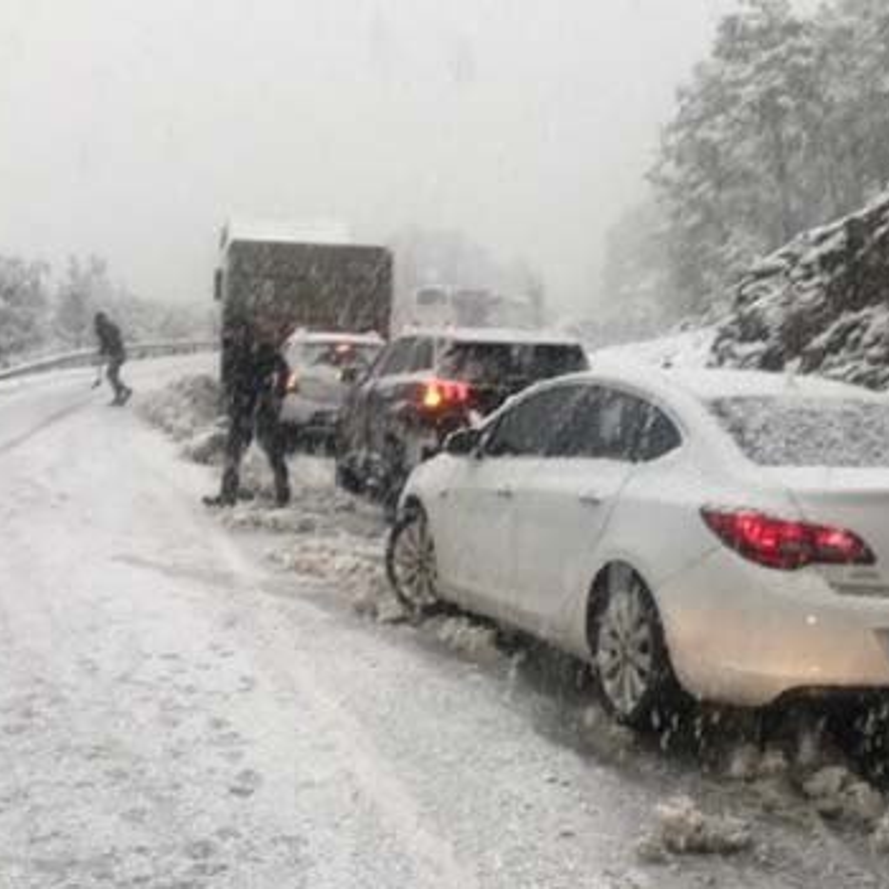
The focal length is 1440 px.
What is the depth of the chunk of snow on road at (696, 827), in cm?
476.6
